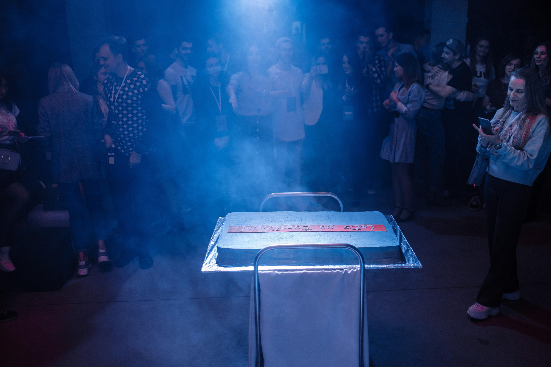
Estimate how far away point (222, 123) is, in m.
5.34
